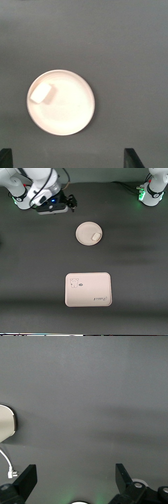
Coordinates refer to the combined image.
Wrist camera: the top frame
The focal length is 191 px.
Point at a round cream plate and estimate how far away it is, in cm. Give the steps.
Location: (69, 112)
Edge pixels: (26, 102), (94, 102)
Size in pixels = 94 − 26 = 68 px
Real size ≈ 20.1 cm
Depth = focal length × real size ÷ size in pixels = 191 × 20.1 ÷ 68 = 56.5 cm
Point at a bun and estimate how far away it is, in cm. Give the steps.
Location: (42, 92)
Edge pixels: (33, 102), (47, 83)
Size in pixels = √((47 − 33)² + (102 − 83)²) = 24 px
Real size ≈ 6.6 cm
Depth = focal length × real size ÷ size in pixels = 191 × 6.6 ÷ 24 = 52.5 cm
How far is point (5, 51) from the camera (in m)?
0.565
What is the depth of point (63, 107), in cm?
57.1
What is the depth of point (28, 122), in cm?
60.5
